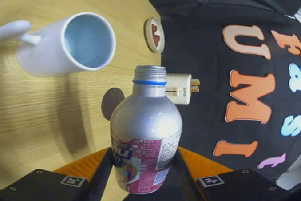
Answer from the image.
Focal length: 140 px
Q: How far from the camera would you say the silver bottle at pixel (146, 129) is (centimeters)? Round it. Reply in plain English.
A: Measured from the camera, the silver bottle at pixel (146, 129) is 11 centimeters away.
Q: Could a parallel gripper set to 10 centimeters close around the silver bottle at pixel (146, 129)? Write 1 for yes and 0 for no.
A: 1
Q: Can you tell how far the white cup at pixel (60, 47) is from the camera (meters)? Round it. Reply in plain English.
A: Seen from the camera, the white cup at pixel (60, 47) lies at a depth of 0.10 meters.
